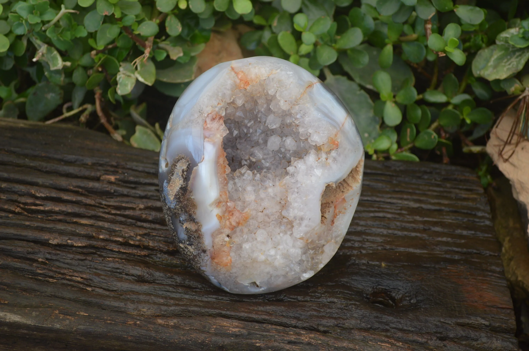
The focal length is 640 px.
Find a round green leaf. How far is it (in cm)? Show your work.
Pixel: (43, 101)
Edge pixels: (27, 118), (56, 85)
Span in pixels = √((56 − 27)² + (118 − 85)²) = 44 px
Real span ≈ 2.8 cm
Distance from the camera = focal length × real span / span in pixels = 640 × 2.8 / 44 = 40.7 cm
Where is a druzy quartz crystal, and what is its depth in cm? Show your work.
Pixel: (259, 173)
Edge pixels: (256, 292), (262, 56)
Span in pixels = √((262 − 256)² + (292 − 56)²) = 236 px
Real span ≈ 11.9 cm
Distance from the camera = focal length × real span / span in pixels = 640 × 11.9 / 236 = 32.3 cm
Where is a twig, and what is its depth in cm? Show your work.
Pixel: (104, 117)
Edge pixels: (93, 89), (118, 141)
Span in pixels = √((118 − 93)² + (141 − 89)²) = 58 px
Real span ≈ 3.7 cm
Distance from the camera = focal length × real span / span in pixels = 640 × 3.7 / 58 = 40.8 cm
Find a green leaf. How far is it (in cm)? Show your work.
Pixel: (373, 66)
Edge pixels: (338, 60), (414, 77)
Span in pixels = √((414 − 338)² + (77 − 60)²) = 78 px
Real span ≈ 5.1 cm
Distance from the camera = focal length × real span / span in pixels = 640 × 5.1 / 78 = 41.8 cm
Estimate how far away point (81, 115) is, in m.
0.415
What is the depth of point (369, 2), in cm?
39.4
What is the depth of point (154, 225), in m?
0.357
